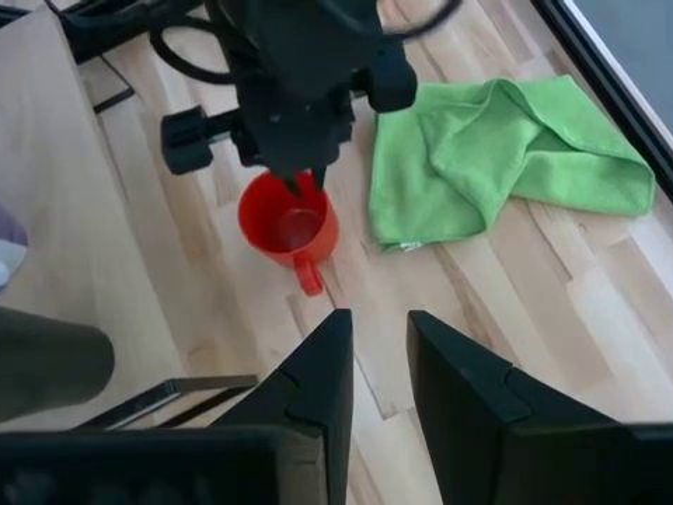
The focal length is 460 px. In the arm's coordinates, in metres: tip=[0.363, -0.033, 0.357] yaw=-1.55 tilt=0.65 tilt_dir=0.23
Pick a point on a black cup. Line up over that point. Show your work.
Black cup: at (2, 364)
Going straight down, the gripper lands at: (416, 366)
Offset right in the picture ≈ -0.212 m
Offset up in the picture ≈ -0.005 m
Picture right, in the arm's axes = (cos(yaw), sin(yaw)) = (cos(-1.55), sin(-1.55)) = (0.021, -1.000)
Picture up, in the arm's axes = (-sin(yaw), cos(yaw)) = (1.000, 0.021)
Move = offset right × picture right + offset up × picture up = -0.212 × (0.021, -1.000) + (-0.005) × (1.000, 0.021) = (-0.009, 0.212) m
Goal = tip + move = (0.363, -0.033) + (-0.009, 0.212) = (0.354, 0.179) m
Length of the move = √((-0.009)² + 0.212²) = 0.212 m
Already lined up (within 0.02 m)? 0.212 ≥ 0.02, so no
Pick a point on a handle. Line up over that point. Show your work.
Handle: at (307, 271)
Going straight down, the gripper lands at: (416, 366)
Offset right in the picture ≈ -0.102 m
Offset up in the picture ≈ 0.091 m
Picture right, in the arm's axes = (cos(yaw), sin(yaw)) = (cos(-1.55), sin(-1.55)) = (0.021, -1.000)
Picture up, in the arm's axes = (-sin(yaw), cos(yaw)) = (1.000, 0.021)
Move = offset right × picture right + offset up × picture up = -0.102 × (0.021, -1.000) + 0.091 × (1.000, 0.021) = (0.089, 0.104) m
Goal = tip + move = (0.363, -0.033) + (0.089, 0.104) = (0.452, 0.071) m
Length of the move = √(0.089² + 0.104²) = 0.137 m
Already lined up (within 0.02 m)? 0.137 ≥ 0.02, so no
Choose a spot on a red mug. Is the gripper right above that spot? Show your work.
Red mug: at (288, 222)
Going straight down, the gripper lands at: (416, 366)
Offset right in the picture ≈ -0.132 m
Offset up in the picture ≈ 0.153 m
Picture right, in the arm's axes = (cos(yaw), sin(yaw)) = (cos(-1.55), sin(-1.55)) = (0.021, -1.000)
Picture up, in the arm's axes = (-sin(yaw), cos(yaw)) = (1.000, 0.021)
Move = offset right × picture right + offset up × picture up = -0.132 × (0.021, -1.000) + 0.153 × (1.000, 0.021) = (0.150, 0.135) m
Goal = tip + move = (0.363, -0.033) + (0.150, 0.135) = (0.513, 0.102) m
Length of the move = √(0.150² + 0.135²) = 0.202 m
Lined up (within 0.02 m)? 0.202 ≥ 0.02, so no
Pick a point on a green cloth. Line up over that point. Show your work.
Green cloth: at (499, 139)
Going straight down, the gripper lands at: (416, 366)
Offset right in the picture ≈ 0.097 m
Offset up in the picture ≈ 0.229 m
Picture right, in the arm's axes = (cos(yaw), sin(yaw)) = (cos(-1.55), sin(-1.55)) = (0.021, -1.000)
Picture up, in the arm's axes = (-sin(yaw), cos(yaw)) = (1.000, 0.021)
Move = offset right × picture right + offset up × picture up = 0.097 × (0.021, -1.000) + 0.229 × (1.000, 0.021) = (0.231, -0.092) m
Goal = tip + move = (0.363, -0.033) + (0.231, -0.092) = (0.594, -0.125) m
Length of the move = √(0.231² + (-0.092)²) = 0.249 m
Already lined up (within 0.02 m)? 0.249 ≥ 0.02, so no
